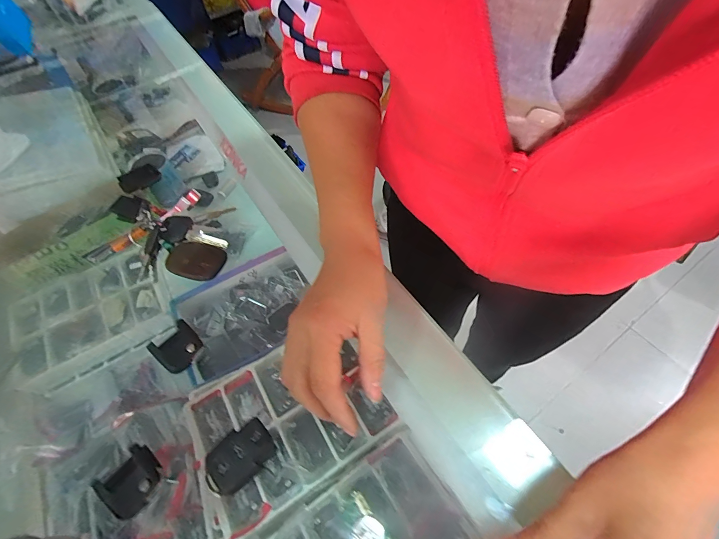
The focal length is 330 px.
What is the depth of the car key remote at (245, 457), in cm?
22.3
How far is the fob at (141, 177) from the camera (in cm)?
39.6
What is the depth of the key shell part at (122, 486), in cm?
22.0
